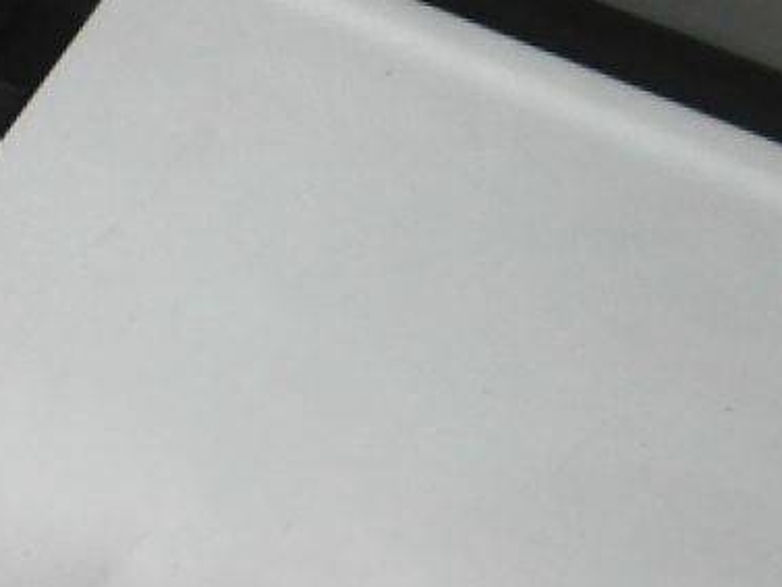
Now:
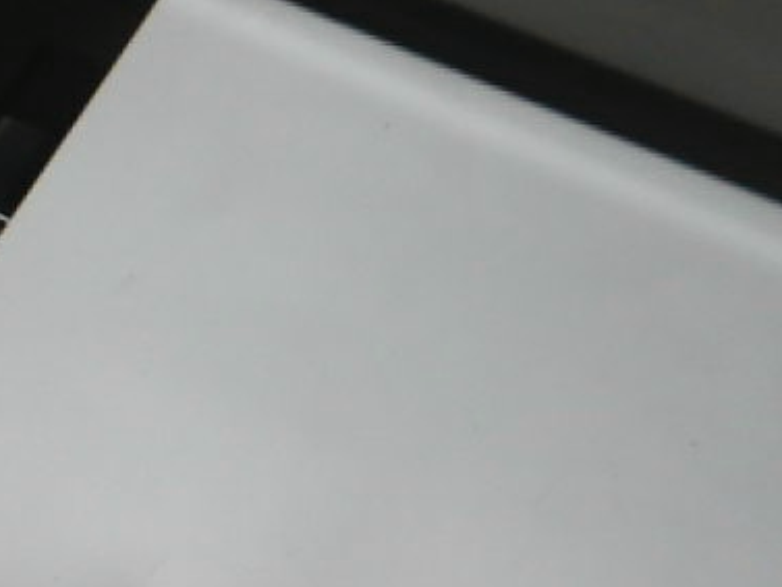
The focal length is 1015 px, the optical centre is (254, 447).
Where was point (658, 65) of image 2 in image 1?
[679, 2]
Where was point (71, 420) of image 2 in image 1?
[44, 382]
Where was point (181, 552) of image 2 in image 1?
[161, 525]
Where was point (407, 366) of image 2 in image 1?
[406, 326]
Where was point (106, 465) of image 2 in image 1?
[81, 431]
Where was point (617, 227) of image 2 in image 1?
[632, 178]
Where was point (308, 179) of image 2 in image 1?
[300, 125]
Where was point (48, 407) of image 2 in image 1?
[19, 369]
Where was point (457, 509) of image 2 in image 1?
[458, 479]
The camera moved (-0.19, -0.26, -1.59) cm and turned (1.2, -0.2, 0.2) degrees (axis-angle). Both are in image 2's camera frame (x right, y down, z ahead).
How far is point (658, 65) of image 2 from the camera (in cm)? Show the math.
Same point in image 1: (679, 2)
Lens distortion: small
Without the rotation = (679, 2) rotated by (-1.2, 0.2, -0.2) degrees = (678, 25)
Parallax in y = 25 - 65 = -40 px
Pixels from centre = 25 - 447 = -422 px
Depth = (focal length × move down - pixels from centre × move ahead) / parallax = (1015 × (-0.26) - (-422) × (-1.59)) / (-40) = (-263.9 - 670.98) / (-40) = -934.88 / (-40) = 23.4 cm
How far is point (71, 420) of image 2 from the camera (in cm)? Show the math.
Same point in image 1: (44, 382)
Lens distortion: small
Without the rotation = (44, 382) rotated by (-1.2, 0.2, -0.2) degrees = (48, 404)
Parallax in x = 48 - 71 = -23 px
Pixels from centre = 48 - 254 = -206 px
Depth = (focal length × move right - pixels from centre × move ahead) / parallax = (1015 × (-0.19) - (-206) × (-1.59)) / (-23) = (-192.85 - 327.54) / (-23) = -520.39 / (-23) = 22.6 cm
